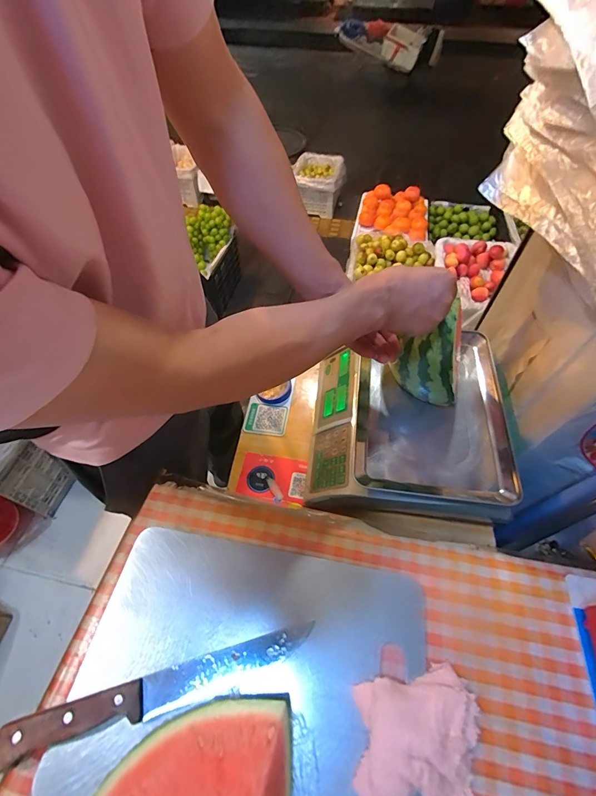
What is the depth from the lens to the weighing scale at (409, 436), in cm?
60.6
